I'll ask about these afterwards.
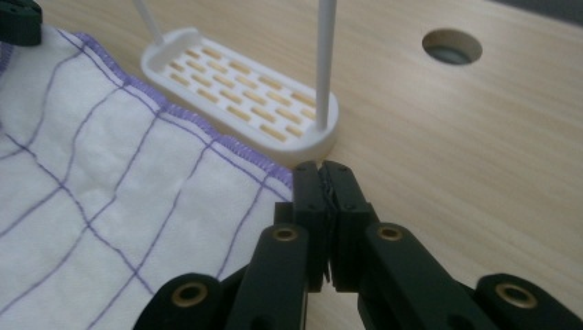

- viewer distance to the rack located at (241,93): 228 millimeters
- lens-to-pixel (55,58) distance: 195 millimeters
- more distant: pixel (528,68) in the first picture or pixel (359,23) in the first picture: pixel (359,23) in the first picture
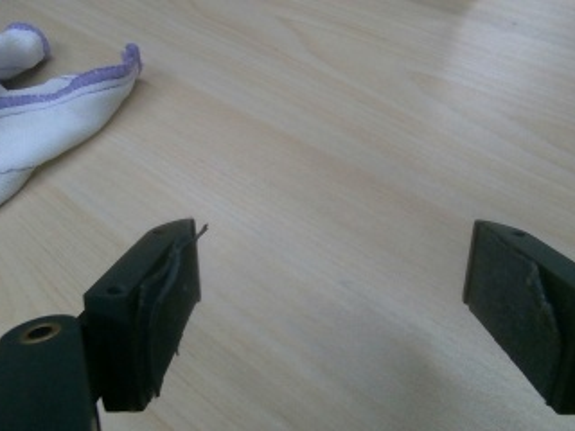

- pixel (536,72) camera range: 189 millimeters
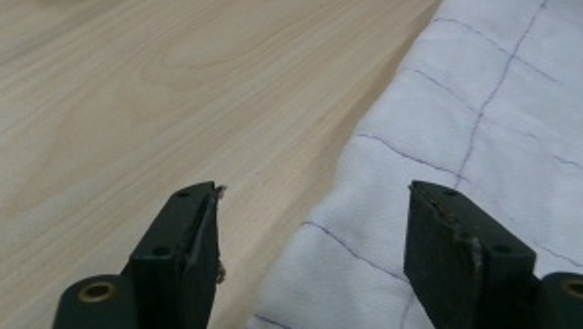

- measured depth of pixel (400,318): 127 millimeters
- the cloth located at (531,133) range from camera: 178 millimeters
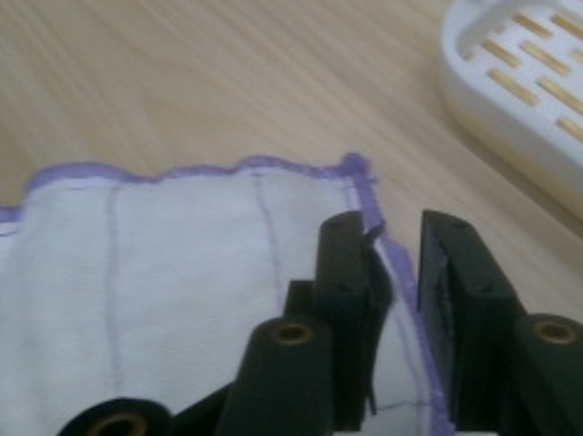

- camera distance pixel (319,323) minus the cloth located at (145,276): -80 millimeters
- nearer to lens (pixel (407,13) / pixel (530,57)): pixel (530,57)
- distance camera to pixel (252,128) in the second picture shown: 184 millimeters
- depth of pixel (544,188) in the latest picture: 167 millimeters
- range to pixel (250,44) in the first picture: 275 millimeters
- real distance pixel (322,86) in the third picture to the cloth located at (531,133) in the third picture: 89 millimeters
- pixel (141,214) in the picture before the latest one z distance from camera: 146 millimeters
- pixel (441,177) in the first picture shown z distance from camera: 195 millimeters
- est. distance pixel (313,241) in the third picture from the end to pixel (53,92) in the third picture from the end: 145 millimeters
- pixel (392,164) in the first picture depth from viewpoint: 202 millimeters
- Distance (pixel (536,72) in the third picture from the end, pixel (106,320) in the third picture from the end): 215 millimeters
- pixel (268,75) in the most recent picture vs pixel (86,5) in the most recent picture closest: pixel (268,75) in the most recent picture
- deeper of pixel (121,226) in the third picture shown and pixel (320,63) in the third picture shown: pixel (320,63) in the third picture shown
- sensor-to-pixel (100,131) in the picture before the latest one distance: 165 millimeters
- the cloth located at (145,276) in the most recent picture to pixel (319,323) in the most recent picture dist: 92 millimeters
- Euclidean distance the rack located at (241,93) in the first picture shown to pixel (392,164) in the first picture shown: 122 millimeters
